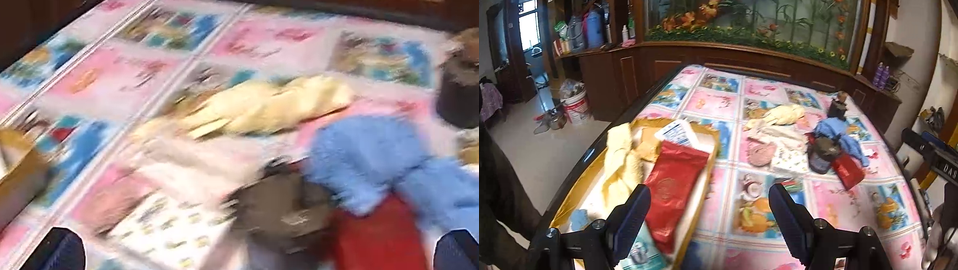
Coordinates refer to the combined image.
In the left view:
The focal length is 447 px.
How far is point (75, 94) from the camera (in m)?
0.472
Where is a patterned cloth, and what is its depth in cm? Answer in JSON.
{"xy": [171, 229], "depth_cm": 28.6}
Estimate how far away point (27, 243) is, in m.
0.296
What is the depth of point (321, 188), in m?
0.276
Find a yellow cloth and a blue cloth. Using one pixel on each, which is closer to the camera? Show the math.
Yellow cloth: at (274, 105), depth ≈ 39.2 cm
Blue cloth: at (376, 172), depth ≈ 29.8 cm
Depths: 29.8 < 39.2
Closer to the camera: blue cloth
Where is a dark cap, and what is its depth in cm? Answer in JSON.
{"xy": [287, 244], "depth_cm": 24.7}
